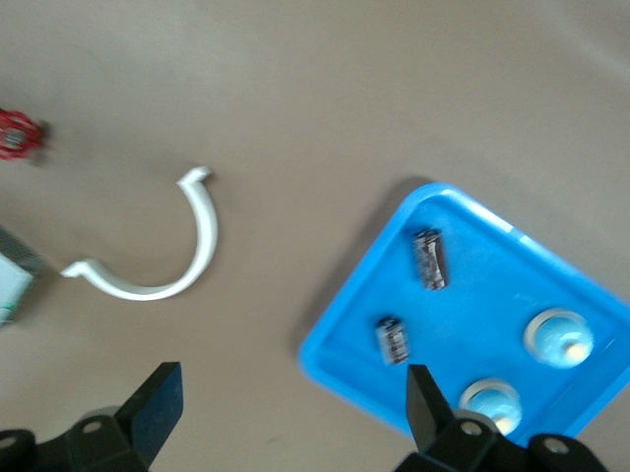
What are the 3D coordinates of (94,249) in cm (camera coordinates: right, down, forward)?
(-26.0, 1.1, 43.9)

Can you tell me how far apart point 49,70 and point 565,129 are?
0.538m

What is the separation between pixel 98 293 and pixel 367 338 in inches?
12.76

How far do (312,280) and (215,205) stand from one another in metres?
0.138

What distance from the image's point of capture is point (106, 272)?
0.441 m

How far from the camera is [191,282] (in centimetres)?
44.3

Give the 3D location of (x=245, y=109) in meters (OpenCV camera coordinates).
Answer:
(-0.075, -0.136, 0.396)

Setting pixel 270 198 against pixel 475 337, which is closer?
pixel 270 198

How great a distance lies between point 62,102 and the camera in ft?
1.316

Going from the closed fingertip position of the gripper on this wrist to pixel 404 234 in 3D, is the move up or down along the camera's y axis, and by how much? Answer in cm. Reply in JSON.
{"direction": "up", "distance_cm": 6.8}

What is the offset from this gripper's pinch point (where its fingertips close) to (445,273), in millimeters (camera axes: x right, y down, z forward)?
(145, -26, 240)

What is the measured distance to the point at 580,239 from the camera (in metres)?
0.415

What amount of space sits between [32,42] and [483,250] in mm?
522

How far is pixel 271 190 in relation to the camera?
1.361ft

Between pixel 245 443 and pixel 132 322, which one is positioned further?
pixel 245 443

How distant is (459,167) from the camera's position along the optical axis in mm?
401

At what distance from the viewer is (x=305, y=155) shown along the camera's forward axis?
1.328 ft

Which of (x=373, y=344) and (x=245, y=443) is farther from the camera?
(x=245, y=443)

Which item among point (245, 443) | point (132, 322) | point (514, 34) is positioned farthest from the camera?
point (245, 443)

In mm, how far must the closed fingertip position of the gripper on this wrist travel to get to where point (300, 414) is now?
354

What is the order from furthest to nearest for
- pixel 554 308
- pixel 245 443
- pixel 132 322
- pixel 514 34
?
pixel 245 443 > pixel 132 322 > pixel 554 308 > pixel 514 34

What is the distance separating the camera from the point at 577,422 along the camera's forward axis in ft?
1.415

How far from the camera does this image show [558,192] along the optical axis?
40.3 cm

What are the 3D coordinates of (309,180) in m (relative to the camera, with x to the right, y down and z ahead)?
(-0.009, -0.064, 0.411)

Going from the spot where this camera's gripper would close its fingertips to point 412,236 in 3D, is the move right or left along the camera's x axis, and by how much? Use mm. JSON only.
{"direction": "right", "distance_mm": 114}

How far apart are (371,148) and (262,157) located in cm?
11.6

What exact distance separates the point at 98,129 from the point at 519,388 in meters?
0.567
